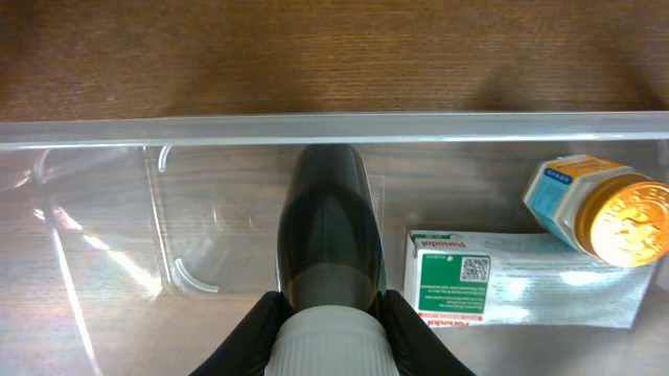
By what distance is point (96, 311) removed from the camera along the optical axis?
8.58 inches

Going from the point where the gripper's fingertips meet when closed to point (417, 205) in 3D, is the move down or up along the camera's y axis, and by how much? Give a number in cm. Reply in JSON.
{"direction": "up", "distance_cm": 2.4}

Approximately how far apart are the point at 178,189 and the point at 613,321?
9.87 inches

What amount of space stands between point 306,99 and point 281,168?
1.58 inches

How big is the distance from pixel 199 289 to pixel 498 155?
197 mm

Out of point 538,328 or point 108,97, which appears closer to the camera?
point 108,97

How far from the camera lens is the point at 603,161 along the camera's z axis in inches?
6.34

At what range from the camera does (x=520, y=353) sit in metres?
0.24

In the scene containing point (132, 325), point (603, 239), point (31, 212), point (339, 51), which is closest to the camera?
point (603, 239)

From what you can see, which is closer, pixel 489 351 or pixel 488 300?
pixel 488 300

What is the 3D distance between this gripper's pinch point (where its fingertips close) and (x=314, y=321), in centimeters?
2.1

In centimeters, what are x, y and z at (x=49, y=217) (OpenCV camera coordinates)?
(-16.7, 1.7, 19.6)

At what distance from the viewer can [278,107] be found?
0.18 meters

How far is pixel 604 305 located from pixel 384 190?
131mm

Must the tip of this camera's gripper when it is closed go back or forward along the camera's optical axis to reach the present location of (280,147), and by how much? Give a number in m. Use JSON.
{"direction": "forward", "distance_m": 0.091}

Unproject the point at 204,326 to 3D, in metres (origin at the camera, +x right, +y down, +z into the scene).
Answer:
(-0.087, 0.091, 0.223)

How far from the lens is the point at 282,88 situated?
0.578 ft

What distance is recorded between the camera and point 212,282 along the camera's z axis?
0.21 m

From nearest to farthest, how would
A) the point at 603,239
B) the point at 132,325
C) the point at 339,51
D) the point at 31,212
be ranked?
1. the point at 603,239
2. the point at 339,51
3. the point at 31,212
4. the point at 132,325

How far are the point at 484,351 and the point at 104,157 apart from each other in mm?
270

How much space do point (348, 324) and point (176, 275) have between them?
171 mm

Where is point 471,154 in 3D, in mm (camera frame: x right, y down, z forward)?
(76, -19, 189)

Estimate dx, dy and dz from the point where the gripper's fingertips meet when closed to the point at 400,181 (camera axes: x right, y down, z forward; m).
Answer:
(0.038, -0.038, 0.097)

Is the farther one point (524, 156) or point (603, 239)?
point (524, 156)

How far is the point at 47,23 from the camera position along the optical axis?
164 mm

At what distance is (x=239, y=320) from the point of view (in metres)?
0.22

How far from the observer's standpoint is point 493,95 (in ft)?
0.59
